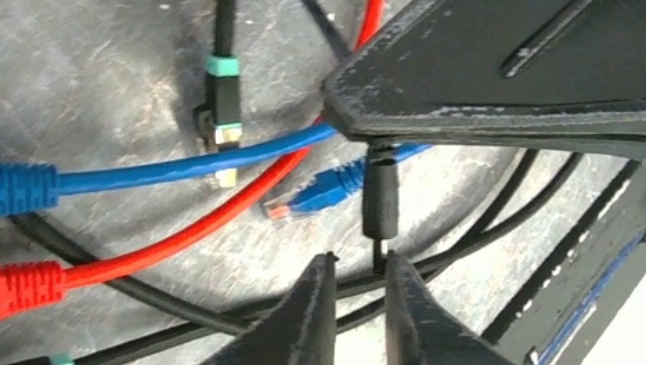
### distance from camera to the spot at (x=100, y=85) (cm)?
17.9

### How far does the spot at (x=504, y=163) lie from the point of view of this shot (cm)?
31.5

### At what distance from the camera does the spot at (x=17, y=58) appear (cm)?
16.4

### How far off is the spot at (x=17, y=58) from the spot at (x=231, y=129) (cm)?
6.1

